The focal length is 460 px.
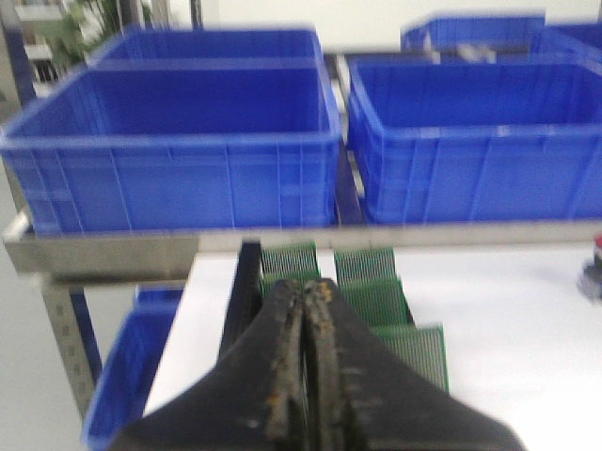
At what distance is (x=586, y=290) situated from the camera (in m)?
0.549

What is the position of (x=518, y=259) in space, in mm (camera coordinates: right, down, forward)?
(293, 74, 626)

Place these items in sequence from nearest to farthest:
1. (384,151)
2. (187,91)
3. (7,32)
(384,151)
(7,32)
(187,91)

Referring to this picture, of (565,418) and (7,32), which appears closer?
(565,418)

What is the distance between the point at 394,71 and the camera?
0.831 meters

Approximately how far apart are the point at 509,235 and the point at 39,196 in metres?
0.632

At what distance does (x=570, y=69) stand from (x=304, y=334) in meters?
0.914

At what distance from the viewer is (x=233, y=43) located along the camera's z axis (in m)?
1.092

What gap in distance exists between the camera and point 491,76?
844mm

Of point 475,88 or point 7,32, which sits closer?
point 7,32

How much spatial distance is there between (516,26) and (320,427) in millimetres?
2050

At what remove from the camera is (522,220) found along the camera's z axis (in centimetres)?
65.5

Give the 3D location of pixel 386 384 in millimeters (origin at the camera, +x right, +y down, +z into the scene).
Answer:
(13, 27, 71)

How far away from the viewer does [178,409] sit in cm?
6.2

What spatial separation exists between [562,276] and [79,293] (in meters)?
0.777

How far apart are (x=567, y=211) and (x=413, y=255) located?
0.225 m

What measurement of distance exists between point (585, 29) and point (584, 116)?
0.412 meters

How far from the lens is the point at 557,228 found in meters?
0.650

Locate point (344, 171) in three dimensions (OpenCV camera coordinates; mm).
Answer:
(74, -57, 788)

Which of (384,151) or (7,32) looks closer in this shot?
(384,151)

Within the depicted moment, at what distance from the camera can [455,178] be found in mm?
609

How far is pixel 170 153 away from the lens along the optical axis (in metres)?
0.566

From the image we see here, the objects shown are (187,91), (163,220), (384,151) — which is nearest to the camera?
(384,151)
